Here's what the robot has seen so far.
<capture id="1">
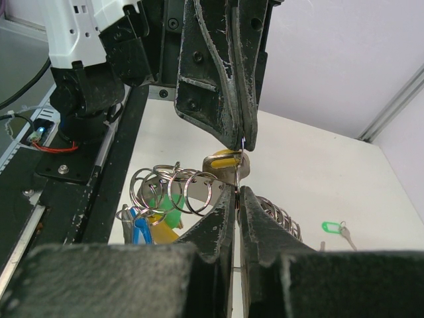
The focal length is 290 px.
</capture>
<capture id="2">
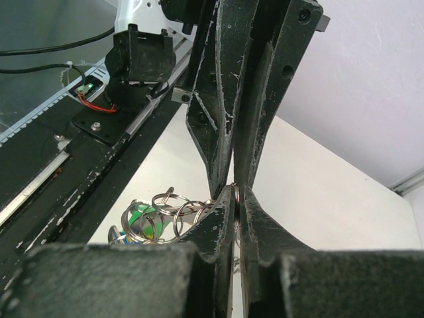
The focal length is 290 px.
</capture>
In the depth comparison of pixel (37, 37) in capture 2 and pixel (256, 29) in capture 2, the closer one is pixel (256, 29) in capture 2.
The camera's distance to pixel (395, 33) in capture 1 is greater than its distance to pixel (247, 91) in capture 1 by 519 millimeters.
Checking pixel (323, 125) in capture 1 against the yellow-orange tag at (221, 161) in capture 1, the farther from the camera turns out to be pixel (323, 125) in capture 1.
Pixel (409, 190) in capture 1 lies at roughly 710 millimeters from the camera.
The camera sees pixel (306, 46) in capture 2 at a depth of 165 millimeters.
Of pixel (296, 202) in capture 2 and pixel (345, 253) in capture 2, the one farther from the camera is pixel (296, 202) in capture 2.
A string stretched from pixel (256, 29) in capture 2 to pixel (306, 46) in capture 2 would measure 31 millimeters.
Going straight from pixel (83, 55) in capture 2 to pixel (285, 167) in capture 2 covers 457 millimeters.
